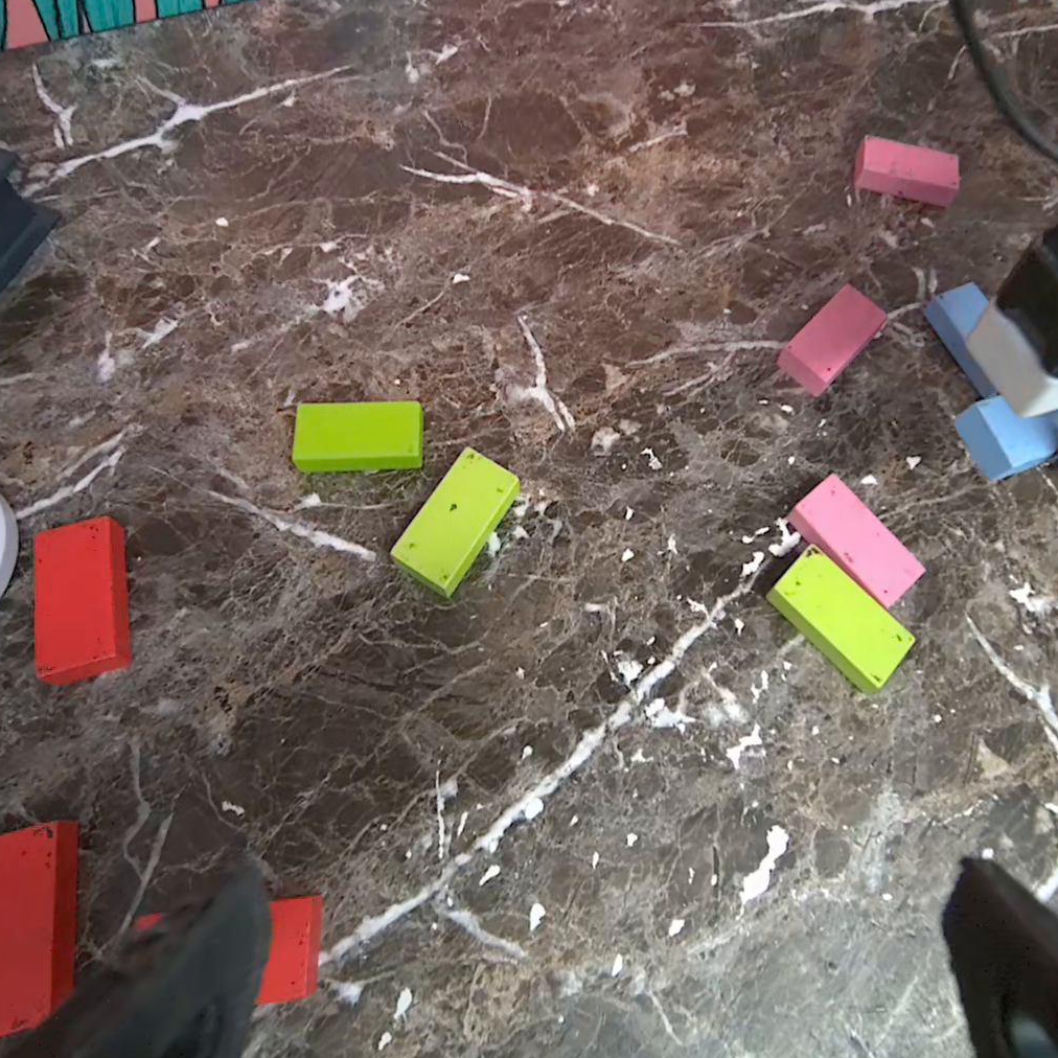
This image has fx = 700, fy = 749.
Okay, and how long is the red block located at (81, 555)?
Options: 6 cm | 11 cm
6 cm
